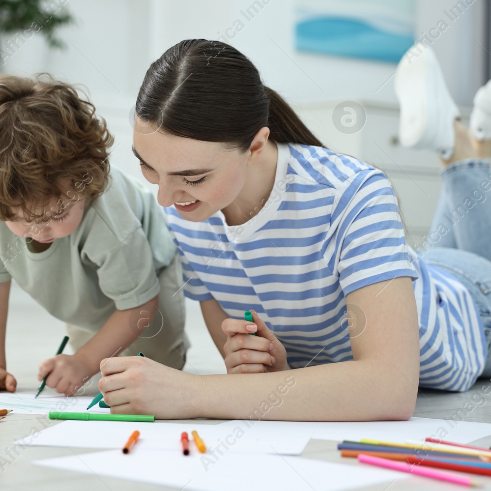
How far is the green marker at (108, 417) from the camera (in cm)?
89.5
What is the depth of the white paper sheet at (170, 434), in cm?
81.2
